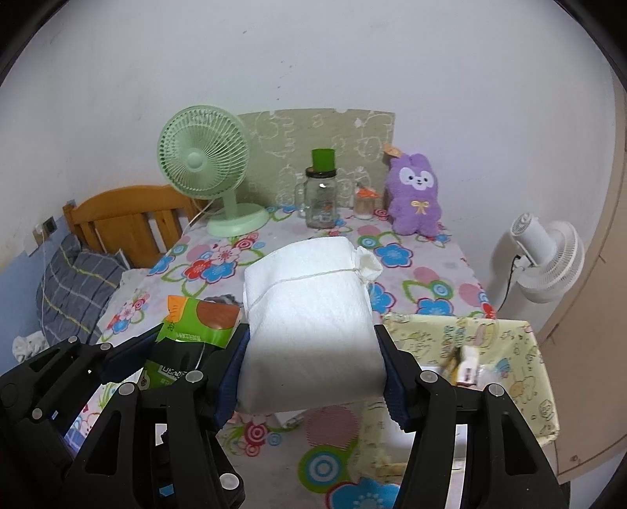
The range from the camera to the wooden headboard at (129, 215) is 0.73 m.
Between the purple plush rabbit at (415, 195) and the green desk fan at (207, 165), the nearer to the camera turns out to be the green desk fan.
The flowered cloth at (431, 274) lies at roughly 0.43 m from the camera.
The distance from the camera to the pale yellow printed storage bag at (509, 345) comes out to 0.21 m.
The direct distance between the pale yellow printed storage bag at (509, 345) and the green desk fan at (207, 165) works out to 0.58 m.
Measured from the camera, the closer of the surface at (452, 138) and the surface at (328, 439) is the surface at (328, 439).
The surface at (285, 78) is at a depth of 0.48 m.
